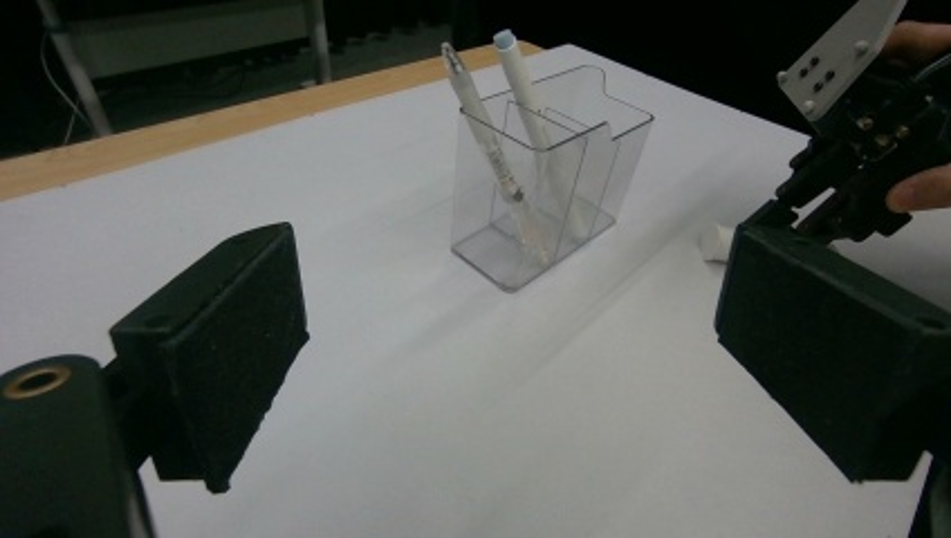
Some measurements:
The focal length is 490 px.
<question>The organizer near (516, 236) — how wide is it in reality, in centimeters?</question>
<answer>14.9 cm.</answer>
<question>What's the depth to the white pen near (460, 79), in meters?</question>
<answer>0.257 m.</answer>
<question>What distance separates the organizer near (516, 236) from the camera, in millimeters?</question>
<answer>283 mm.</answer>
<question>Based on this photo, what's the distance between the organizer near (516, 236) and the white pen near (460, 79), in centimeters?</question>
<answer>9.1 cm.</answer>
